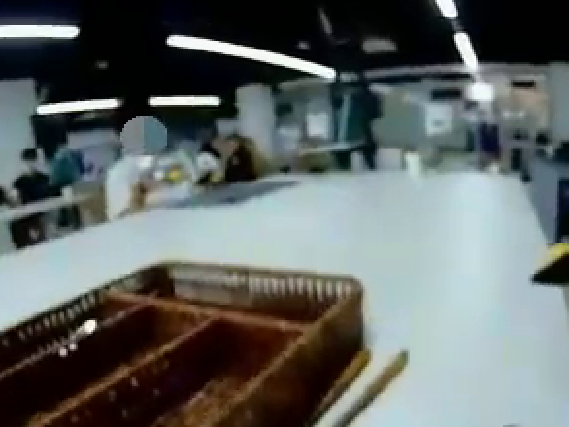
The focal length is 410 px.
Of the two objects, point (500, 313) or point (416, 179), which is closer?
point (500, 313)

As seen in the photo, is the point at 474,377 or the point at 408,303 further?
the point at 408,303

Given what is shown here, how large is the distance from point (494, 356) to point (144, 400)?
262mm

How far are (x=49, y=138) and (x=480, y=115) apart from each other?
4947 millimetres

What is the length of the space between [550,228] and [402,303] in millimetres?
2743

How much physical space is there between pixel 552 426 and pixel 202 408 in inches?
9.13

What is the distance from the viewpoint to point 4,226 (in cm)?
230.3

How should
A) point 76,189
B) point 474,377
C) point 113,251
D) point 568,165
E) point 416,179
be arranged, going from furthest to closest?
1. point 76,189
2. point 568,165
3. point 416,179
4. point 113,251
5. point 474,377

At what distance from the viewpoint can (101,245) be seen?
2.760 feet

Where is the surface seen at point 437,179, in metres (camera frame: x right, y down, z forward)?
(0.545, -0.135, 1.399)

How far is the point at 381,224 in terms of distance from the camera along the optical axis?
0.767m

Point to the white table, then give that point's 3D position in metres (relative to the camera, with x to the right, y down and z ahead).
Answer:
[445,253], at (0.230, 0.049, 0.554)

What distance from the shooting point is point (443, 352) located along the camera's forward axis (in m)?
0.297

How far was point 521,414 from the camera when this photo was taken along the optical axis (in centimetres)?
20.7

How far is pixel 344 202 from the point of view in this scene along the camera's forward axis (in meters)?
1.035

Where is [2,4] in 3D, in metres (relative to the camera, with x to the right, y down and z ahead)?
(-2.089, -1.787, 2.391)

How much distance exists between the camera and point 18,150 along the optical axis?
351.5 cm

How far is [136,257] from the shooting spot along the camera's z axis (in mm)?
701
